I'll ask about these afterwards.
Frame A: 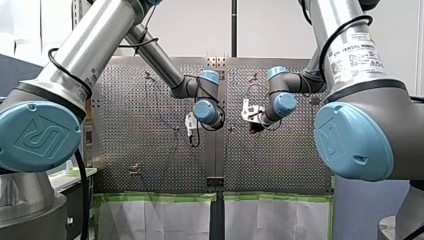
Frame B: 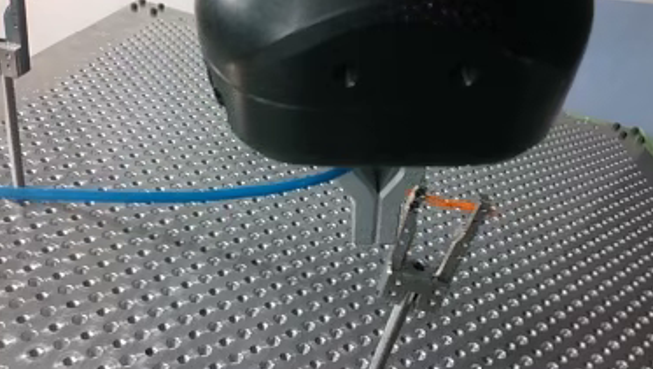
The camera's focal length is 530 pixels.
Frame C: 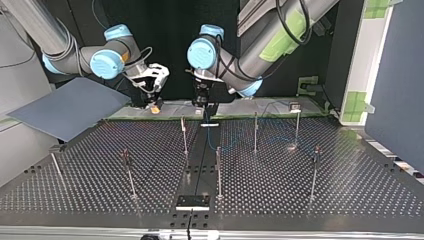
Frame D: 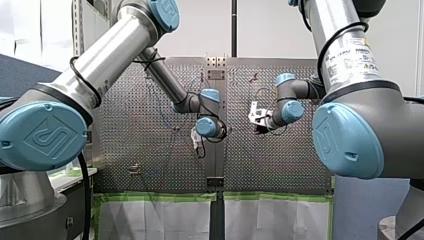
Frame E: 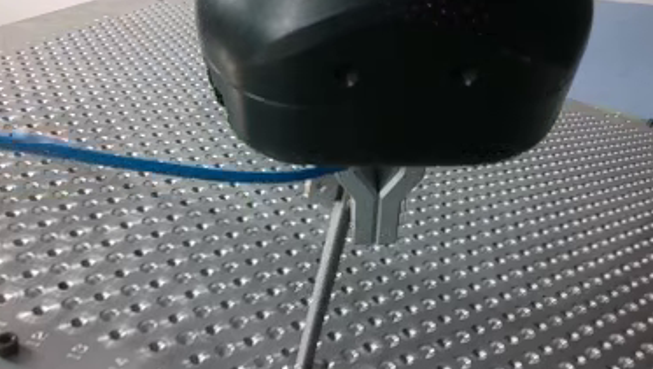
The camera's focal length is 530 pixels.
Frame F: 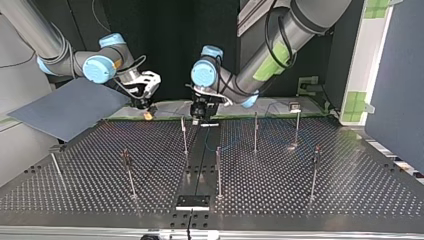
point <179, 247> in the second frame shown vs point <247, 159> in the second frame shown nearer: Point <179, 247> in the second frame shown.
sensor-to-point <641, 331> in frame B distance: 17.2 in.
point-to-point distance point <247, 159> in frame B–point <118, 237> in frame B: 6.5 in.
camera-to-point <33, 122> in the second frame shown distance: 19.9 in.
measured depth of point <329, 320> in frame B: 14.8 in.
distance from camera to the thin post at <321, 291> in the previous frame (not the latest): 8.9 in.
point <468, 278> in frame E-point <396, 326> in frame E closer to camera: Point <396, 326> in frame E.
